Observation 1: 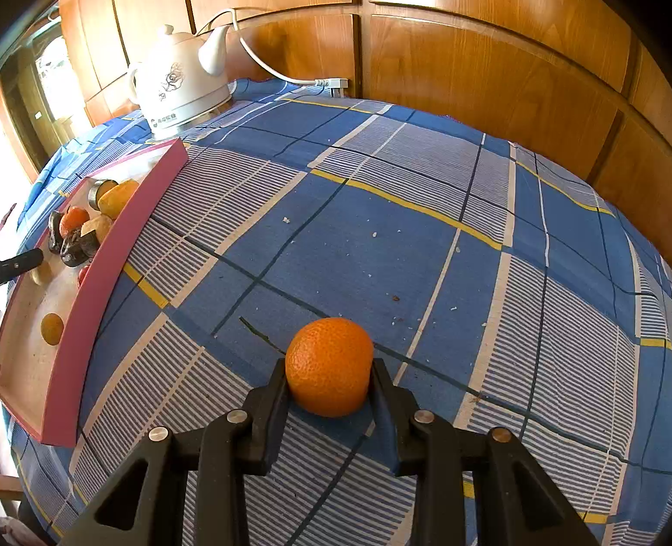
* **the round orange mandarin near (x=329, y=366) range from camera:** 92mm.
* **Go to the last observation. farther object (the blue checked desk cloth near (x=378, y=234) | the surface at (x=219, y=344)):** The blue checked desk cloth near (x=378, y=234).
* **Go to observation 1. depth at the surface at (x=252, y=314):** 141mm.
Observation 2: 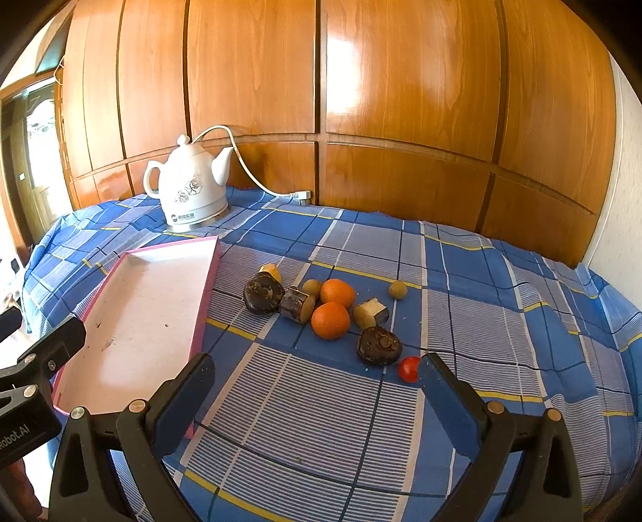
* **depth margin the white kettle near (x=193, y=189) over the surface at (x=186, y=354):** 190mm.
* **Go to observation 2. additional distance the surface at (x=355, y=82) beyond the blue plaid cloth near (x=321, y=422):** 189mm.
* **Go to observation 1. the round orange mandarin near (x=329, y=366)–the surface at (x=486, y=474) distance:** 67mm.
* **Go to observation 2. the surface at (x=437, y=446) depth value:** 157mm.
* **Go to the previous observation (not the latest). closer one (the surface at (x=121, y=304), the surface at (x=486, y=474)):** The surface at (x=486, y=474).
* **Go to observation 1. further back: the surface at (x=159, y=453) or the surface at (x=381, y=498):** The surface at (x=381, y=498).
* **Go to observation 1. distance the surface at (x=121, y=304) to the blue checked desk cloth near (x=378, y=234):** 188mm.
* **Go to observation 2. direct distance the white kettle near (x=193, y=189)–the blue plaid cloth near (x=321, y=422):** 449mm.
